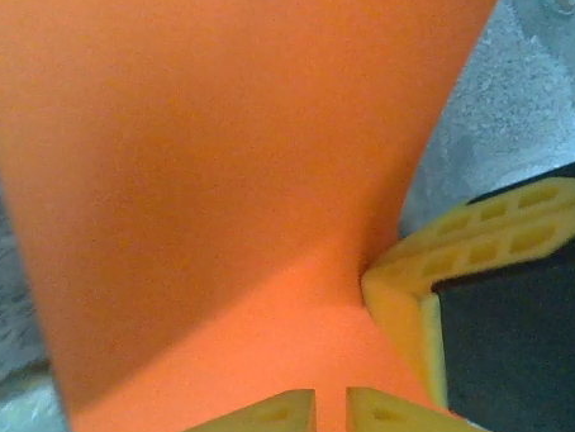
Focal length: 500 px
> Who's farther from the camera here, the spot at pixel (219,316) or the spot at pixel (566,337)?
The spot at pixel (219,316) is further away.
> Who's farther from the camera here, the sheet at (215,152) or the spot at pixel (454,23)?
The spot at pixel (454,23) is further away.
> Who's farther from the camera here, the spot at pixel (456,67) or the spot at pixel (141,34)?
The spot at pixel (456,67) is further away.
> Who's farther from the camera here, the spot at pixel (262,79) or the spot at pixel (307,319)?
The spot at pixel (307,319) is further away.
